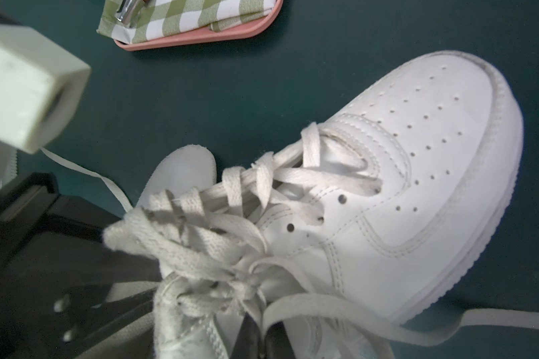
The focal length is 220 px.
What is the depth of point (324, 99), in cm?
19.2
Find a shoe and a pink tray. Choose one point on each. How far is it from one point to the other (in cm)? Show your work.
Shoe: pixel (336, 251), depth ≈ 10.1 cm
Pink tray: pixel (254, 28), depth ≈ 20.8 cm
Offset in the image plane ≈ 17.0 cm
Depth offset = 20.8 - 10.1 = 10.7 cm
Distance = √(offset in the image plane² + depth offset²) = √(17.0² + 10.7²) = 20.1 cm
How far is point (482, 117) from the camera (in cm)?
10.2
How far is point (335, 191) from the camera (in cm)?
10.2
